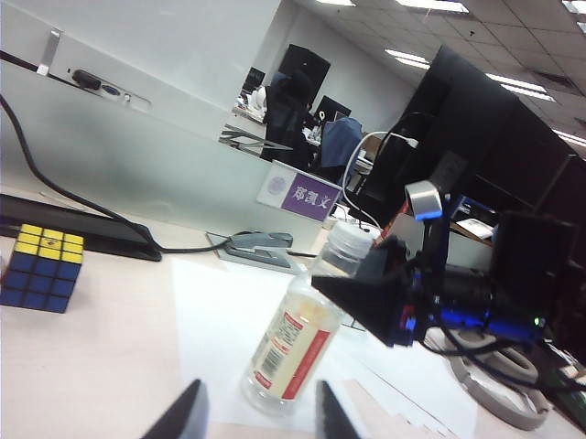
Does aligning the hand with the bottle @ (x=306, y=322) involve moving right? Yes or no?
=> Yes
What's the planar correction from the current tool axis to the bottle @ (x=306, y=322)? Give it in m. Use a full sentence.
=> To center the bottle @ (x=306, y=322) on the tool axis, the gripper moves 0.012 metres to the right and 0.186 metres down.
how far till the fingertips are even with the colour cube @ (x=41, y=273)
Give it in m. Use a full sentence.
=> The approach depth from the fingertips to the colour cube @ (x=41, y=273) is about 0.245 metres.
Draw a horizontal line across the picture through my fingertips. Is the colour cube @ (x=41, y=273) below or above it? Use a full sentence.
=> The colour cube @ (x=41, y=273) appears above the fingertips in the picture.
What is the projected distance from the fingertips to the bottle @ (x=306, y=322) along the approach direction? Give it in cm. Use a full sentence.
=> To be level with the bottle @ (x=306, y=322), the gripper must still advance 22.2 centimetres.
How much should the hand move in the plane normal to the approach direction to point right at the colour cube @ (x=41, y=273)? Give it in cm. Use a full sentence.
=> To line the gripper up with the colour cube @ (x=41, y=273) in its own frame, it should move 23.1 centimetres to the left and 14.9 centimetres down.
